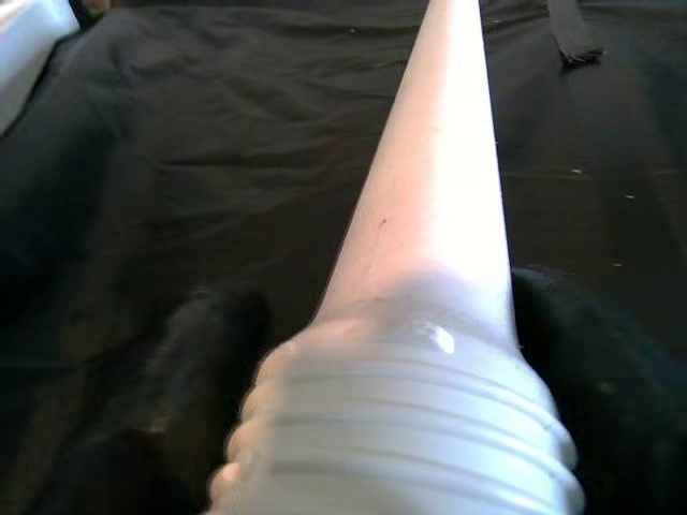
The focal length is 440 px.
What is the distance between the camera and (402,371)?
6.0 cm

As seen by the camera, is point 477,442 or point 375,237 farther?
point 375,237

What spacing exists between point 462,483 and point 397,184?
0.219 ft

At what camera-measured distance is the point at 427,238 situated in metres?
0.09

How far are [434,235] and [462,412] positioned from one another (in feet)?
0.12

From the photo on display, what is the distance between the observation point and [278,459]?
56 millimetres

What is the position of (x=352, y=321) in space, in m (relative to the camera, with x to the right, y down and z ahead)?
(0.001, 0.011, 0.068)

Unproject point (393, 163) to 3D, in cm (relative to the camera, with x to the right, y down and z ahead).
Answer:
(1.3, -2.2, 11.1)

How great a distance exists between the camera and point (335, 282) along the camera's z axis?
0.286ft

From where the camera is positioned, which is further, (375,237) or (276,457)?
(375,237)

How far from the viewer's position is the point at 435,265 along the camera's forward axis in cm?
8.0

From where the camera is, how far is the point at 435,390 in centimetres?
5.9

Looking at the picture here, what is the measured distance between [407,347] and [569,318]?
0.03 m

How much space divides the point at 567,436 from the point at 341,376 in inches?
1.37

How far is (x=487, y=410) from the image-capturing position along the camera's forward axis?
0.06m

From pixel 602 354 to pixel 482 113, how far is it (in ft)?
0.31

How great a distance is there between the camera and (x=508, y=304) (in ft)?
0.27

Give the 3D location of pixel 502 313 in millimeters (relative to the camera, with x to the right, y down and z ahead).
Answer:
(28, 11, 76)

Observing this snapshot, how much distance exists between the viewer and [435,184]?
0.10m
